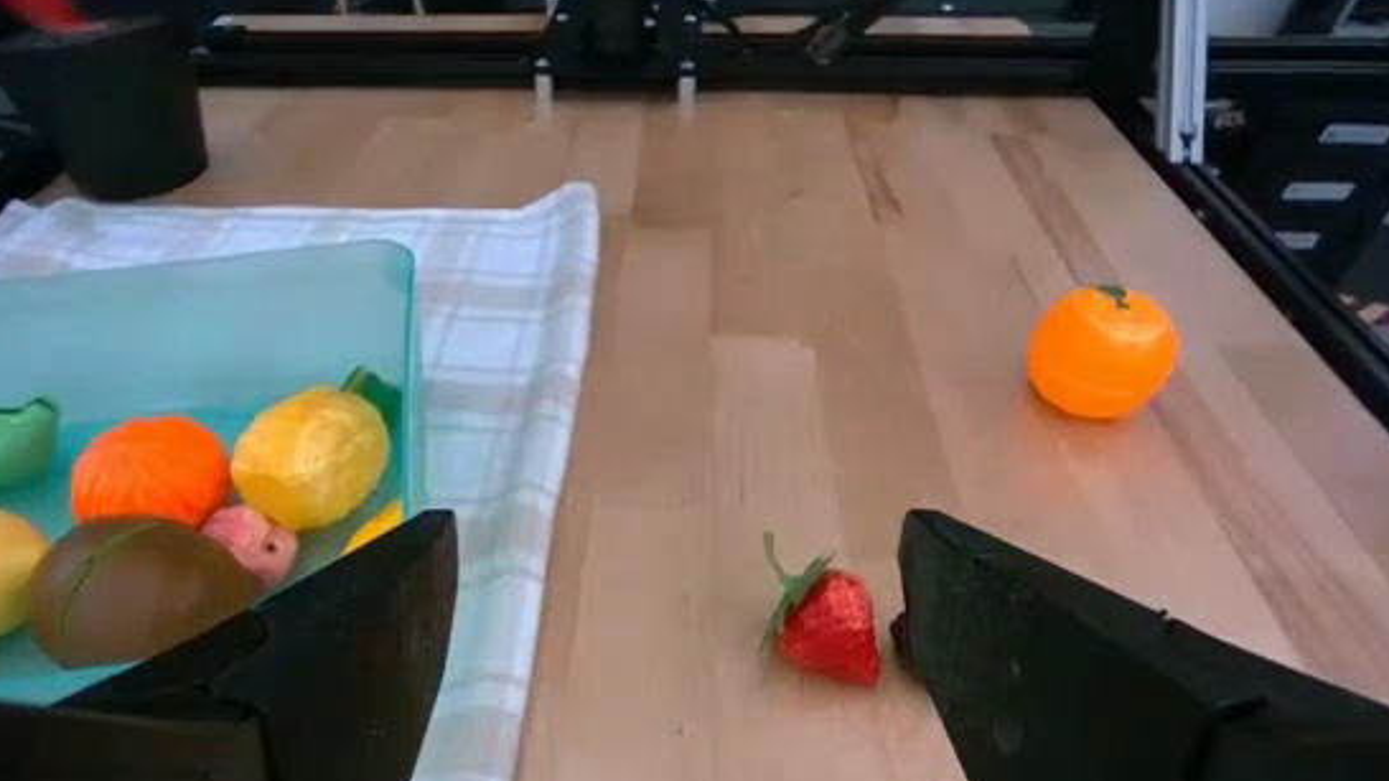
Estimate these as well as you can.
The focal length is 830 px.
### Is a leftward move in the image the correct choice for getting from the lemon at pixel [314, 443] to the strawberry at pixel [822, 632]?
no

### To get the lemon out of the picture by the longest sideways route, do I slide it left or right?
right

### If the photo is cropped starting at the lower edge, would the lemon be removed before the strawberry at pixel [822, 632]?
no

